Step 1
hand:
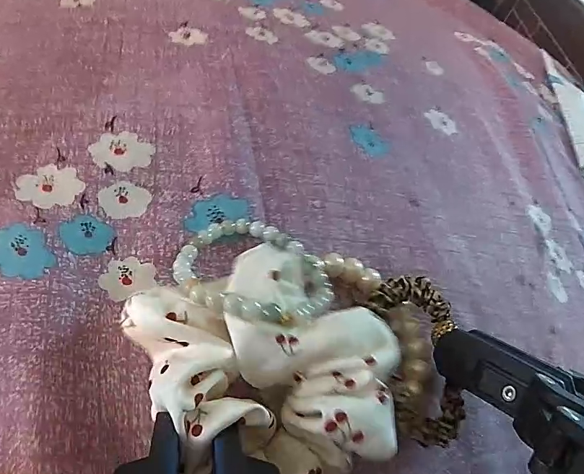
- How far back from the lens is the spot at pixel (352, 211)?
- about 20.4 centimetres
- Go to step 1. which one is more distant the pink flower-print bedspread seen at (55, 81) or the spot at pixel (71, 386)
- the pink flower-print bedspread seen at (55, 81)
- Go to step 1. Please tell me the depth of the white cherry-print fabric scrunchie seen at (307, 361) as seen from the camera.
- about 11.8 centimetres
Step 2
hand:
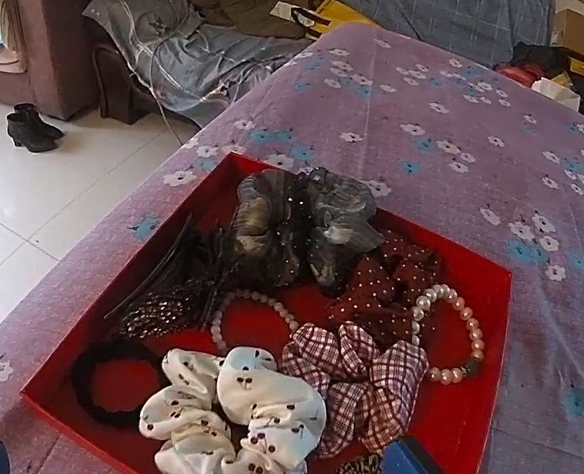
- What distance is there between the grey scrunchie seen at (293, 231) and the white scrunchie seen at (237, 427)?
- about 12.8 centimetres
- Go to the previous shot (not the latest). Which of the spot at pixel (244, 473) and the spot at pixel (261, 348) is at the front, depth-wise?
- the spot at pixel (244, 473)
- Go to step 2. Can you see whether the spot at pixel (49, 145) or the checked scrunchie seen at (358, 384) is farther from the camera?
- the spot at pixel (49, 145)
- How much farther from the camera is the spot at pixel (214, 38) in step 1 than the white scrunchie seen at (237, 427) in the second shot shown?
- 3.6 centimetres
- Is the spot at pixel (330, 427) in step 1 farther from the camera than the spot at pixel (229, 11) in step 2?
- no
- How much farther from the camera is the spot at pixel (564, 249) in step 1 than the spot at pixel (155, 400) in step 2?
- 7.1 centimetres
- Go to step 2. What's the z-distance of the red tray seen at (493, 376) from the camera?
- about 24.7 centimetres
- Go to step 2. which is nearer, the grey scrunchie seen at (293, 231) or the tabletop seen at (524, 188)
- the grey scrunchie
